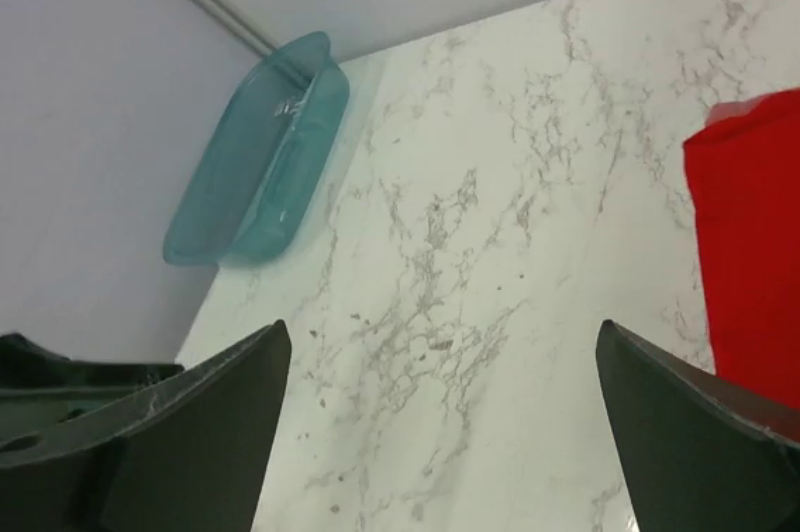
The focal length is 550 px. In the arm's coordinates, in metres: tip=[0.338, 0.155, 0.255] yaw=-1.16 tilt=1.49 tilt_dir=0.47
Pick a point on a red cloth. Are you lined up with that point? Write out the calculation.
Red cloth: at (793, 176)
Spot straight below the gripper: (705, 492)
Error right in the image ≈ 0.098 m
Error up in the image ≈ 0.098 m
Image right, in the arm's axes = (cos(yaw), sin(yaw)) = (cos(-1.16), sin(-1.16)) = (0.399, -0.917)
Image up, in the arm's axes = (-sin(yaw), cos(yaw)) = (0.917, 0.399)
Move = error right × image right + error up × image up = 0.098 × (0.399, -0.917) + 0.098 × (0.917, 0.399) = (0.129, -0.051) m
Target = tip + move = (0.338, 0.155) + (0.129, -0.051) = (0.467, 0.104) m
Length of the move = √(0.129² + (-0.051)²) = 0.139 m
Lined up (within 0.02 m)? 0.139 ≥ 0.02, so no
